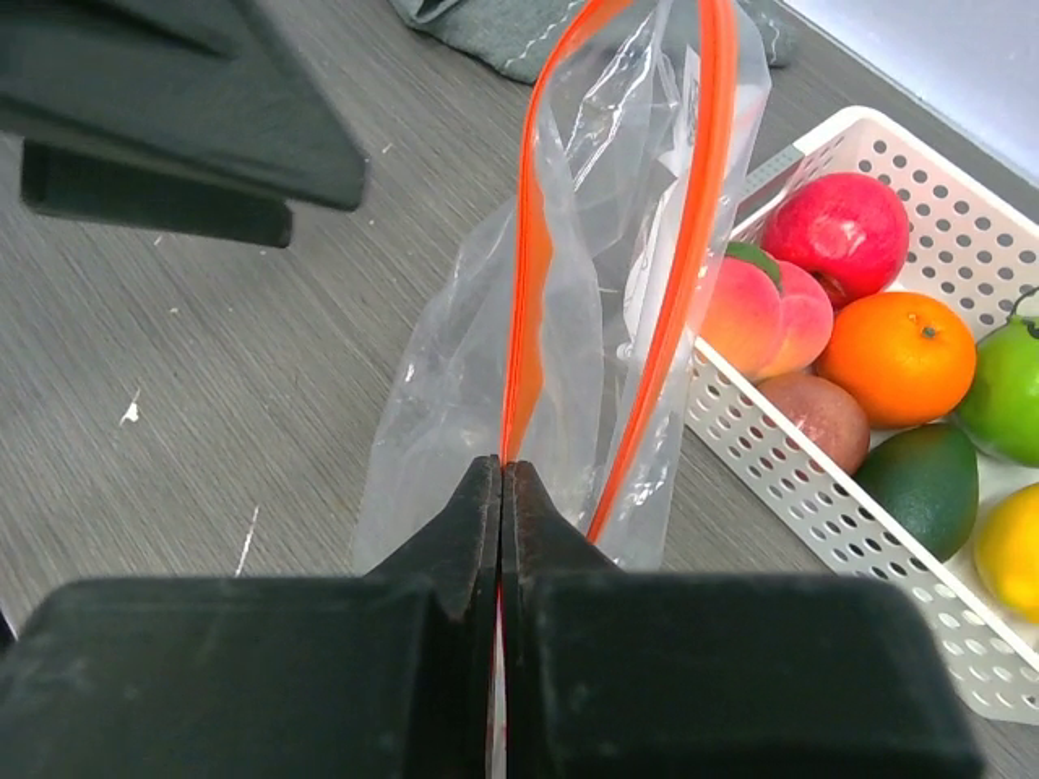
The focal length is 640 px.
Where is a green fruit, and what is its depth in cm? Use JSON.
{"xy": [921, 474], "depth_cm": 31.4}
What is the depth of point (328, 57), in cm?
48.9
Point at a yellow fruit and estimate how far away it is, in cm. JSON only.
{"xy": [1008, 539], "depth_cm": 31.5}
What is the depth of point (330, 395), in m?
0.375
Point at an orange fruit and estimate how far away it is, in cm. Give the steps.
Location: (900, 352)
Edges: (848, 306), (953, 407)
Apparent size = √((953 - 848)² + (407 - 306)²) = 146 px
Real size ≈ 7.5 cm
Depth = focal length × real size / apparent size = 640 × 7.5 / 146 = 32.9 cm
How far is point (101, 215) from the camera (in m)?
0.193
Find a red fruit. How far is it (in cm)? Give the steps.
Location: (841, 228)
Edges: (794, 193), (897, 274)
Apparent size = √((897 - 794)² + (274 - 193)²) = 131 px
Real size ≈ 7.5 cm
Depth = focal length × real size / apparent size = 640 × 7.5 / 131 = 36.6 cm
